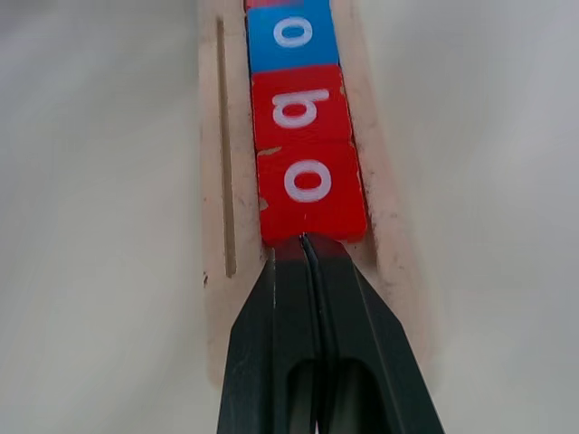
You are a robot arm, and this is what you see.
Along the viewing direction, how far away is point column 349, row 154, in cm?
11.1 cm
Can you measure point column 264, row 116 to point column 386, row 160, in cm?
4.4 cm
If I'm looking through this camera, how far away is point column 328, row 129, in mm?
115 mm
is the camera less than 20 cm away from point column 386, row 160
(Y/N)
Y
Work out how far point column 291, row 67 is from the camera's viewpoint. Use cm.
12.8 cm
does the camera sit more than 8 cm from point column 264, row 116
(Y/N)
Y
